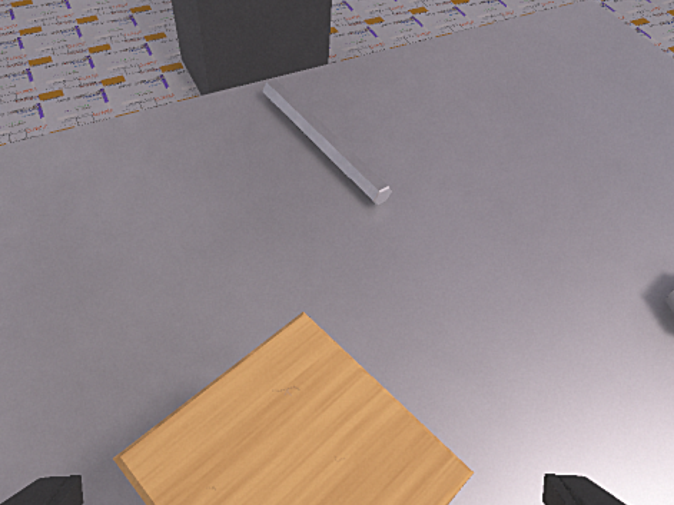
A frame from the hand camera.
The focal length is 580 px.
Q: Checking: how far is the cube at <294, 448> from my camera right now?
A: About 111 mm
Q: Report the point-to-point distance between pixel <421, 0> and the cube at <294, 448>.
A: About 1922 mm
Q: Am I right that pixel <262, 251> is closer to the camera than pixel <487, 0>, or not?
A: Yep
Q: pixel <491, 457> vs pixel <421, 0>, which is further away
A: Pixel <421, 0>
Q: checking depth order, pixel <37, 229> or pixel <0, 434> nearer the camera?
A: Pixel <0, 434>
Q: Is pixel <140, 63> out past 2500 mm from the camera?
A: Nope
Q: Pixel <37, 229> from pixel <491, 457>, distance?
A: About 165 mm
